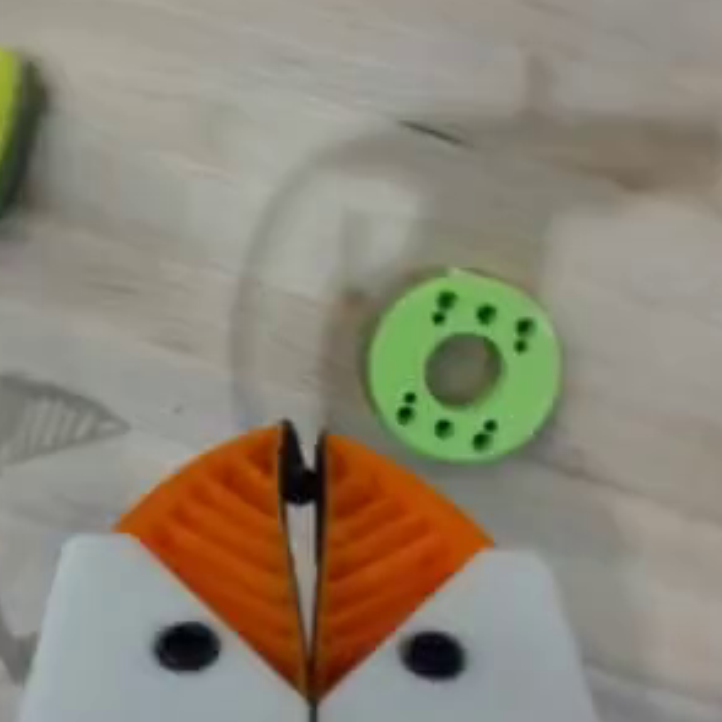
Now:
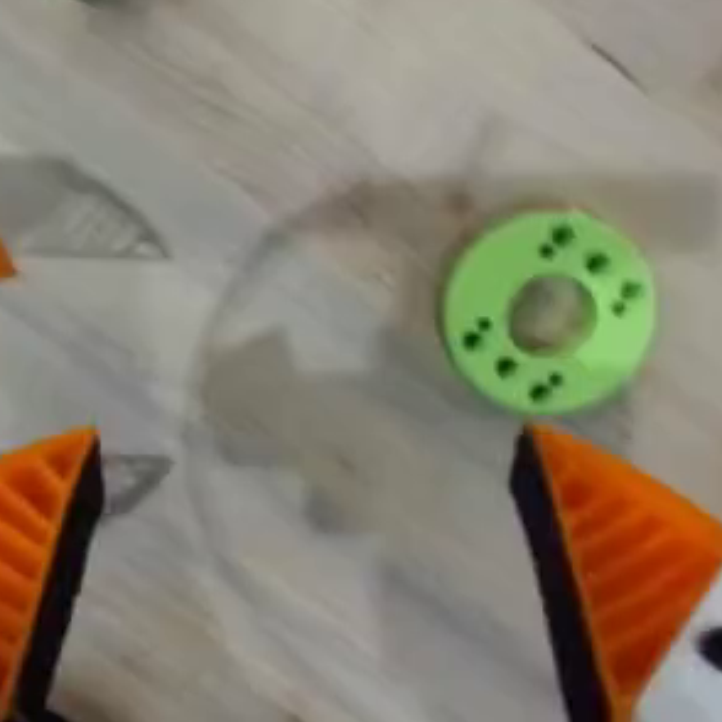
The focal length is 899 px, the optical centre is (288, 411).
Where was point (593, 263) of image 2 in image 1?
[483, 315]
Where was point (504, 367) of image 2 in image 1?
[442, 428]
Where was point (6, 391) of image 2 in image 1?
[27, 581]
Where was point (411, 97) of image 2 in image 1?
[278, 224]
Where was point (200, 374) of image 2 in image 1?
hidden
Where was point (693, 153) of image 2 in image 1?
[539, 187]
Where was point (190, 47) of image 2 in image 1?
[80, 247]
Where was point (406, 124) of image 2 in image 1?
[282, 247]
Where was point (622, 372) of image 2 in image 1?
[546, 399]
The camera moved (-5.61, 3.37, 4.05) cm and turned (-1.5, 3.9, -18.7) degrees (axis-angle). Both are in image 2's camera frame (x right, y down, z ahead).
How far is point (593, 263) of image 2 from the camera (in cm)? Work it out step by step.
In image 1: (483, 315)
Lens distortion: small
Without the rotation = (483, 315) rotated by (1.5, -3.9, 18.7) degrees = (445, 350)
Disparity in x = 445 - 593 = -148 px
Pixels from centre = 445 - 288 = 157 px
Depth = (focal length * move right - pixels from centre * move ahead) / disparity = (899 * (-5.61) - 157 * 4.05) / (-148) = (-5043.39 - 635.85) / (-148) = -5679.24 / (-148) = 38.4 cm
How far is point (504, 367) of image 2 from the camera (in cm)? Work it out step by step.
In image 1: (442, 428)
Lens distortion: small
Without the rotation = (442, 428) rotated by (1.5, -3.9, 18.7) degrees = (371, 443)
Disparity in x = 371 - 504 = -133 px
Pixels from centre = 371 - 288 = 83 px
Depth = (focal length * move right - pixels from centre * move ahead) / disparity = (899 * (-5.61) - 83 * 4.05) / (-133) = (-5043.39 - 336.15) / (-133) = -5379.54 / (-133) = 40.4 cm
